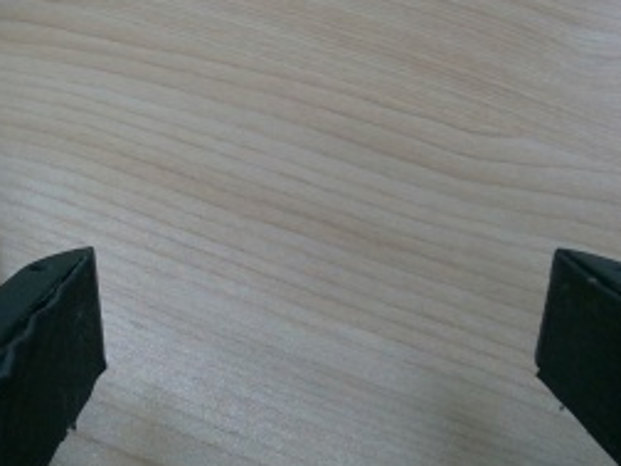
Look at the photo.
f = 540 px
Prompt: What's the distance from my viewpoint to the point at (526, 92) (cm)?
Response: 17.4 cm.

Prompt: What's the distance from my viewpoint to the point at (311, 378) (cm)?
Response: 12.0 cm.

Prompt: What's the distance from my viewpoint to the point at (336, 363) (cm)?
Response: 12.3 cm.

Prompt: What's the distance from my viewpoint to the point at (486, 43) (cm)?
Response: 18.6 cm.

Prompt: What's the distance from my viewpoint to the point at (55, 38) (cm)?
Response: 17.7 cm.

